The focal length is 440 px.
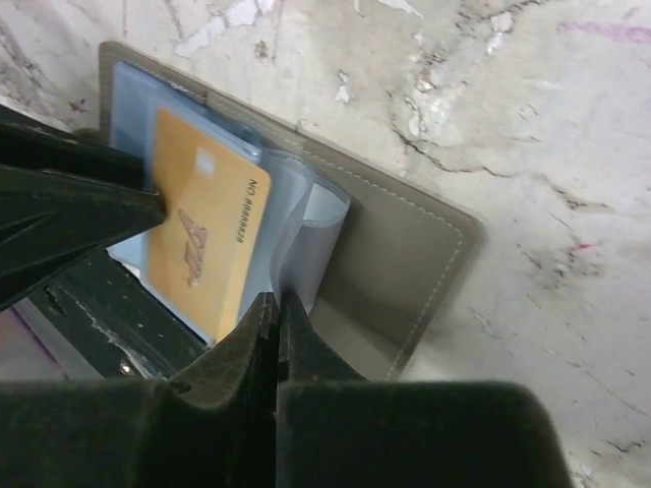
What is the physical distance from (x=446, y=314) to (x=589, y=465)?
0.198 feet

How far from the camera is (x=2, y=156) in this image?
14.7 cm

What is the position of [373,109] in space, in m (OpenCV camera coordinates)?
(0.013, -0.038, 0.124)

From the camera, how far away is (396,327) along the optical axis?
0.150 meters

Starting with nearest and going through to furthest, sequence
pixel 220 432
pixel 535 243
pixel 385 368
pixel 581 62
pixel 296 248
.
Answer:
pixel 220 432 → pixel 581 62 → pixel 535 243 → pixel 296 248 → pixel 385 368

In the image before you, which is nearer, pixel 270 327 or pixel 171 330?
pixel 270 327

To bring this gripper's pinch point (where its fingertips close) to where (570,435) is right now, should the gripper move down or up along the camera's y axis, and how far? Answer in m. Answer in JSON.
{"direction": "down", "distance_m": 0.037}

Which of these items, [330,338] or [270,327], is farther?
[330,338]

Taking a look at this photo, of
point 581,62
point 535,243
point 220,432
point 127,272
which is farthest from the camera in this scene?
point 127,272

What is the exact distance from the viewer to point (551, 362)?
0.127m

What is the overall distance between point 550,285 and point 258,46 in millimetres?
108

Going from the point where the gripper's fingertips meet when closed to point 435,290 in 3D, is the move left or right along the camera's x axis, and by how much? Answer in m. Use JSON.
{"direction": "right", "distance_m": 0.048}

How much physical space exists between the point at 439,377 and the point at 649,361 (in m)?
0.058

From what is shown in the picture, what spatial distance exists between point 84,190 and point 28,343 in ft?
1.069

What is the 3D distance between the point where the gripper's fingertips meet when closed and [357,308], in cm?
2.7

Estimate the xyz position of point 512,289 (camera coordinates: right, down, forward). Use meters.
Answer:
(0.051, 0.012, 0.125)

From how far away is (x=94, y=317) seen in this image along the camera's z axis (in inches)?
11.10

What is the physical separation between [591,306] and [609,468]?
0.054 metres

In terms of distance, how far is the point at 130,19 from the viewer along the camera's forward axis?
158 millimetres

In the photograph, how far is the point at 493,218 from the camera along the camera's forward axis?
0.119m

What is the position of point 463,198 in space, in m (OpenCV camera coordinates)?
(0.037, -0.012, 0.121)

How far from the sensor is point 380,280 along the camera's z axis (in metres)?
0.146

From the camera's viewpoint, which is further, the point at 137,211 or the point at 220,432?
the point at 137,211

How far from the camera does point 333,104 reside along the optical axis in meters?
0.130

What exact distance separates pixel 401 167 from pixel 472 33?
38 mm

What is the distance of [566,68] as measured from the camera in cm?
9.8

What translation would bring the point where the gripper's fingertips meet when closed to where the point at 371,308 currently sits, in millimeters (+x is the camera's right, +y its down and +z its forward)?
(30, 2, 4)
